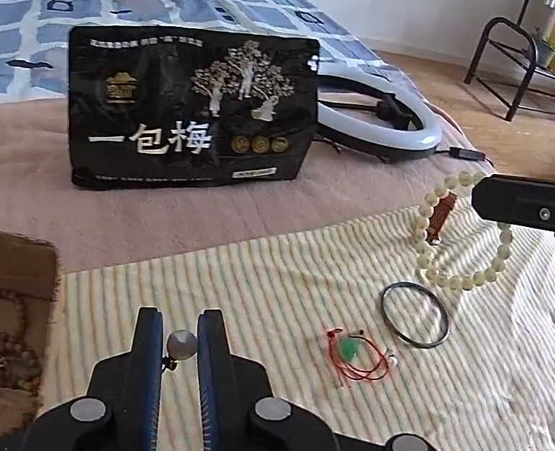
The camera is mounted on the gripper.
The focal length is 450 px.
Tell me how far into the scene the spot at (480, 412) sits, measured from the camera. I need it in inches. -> 12.6 in
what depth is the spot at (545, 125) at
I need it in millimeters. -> 1909 mm
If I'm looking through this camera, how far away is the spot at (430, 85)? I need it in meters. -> 1.795 m
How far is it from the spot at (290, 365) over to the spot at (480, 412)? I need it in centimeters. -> 17.2 cm
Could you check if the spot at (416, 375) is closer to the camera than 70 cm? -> yes
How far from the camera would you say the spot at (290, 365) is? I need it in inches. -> 12.3 in
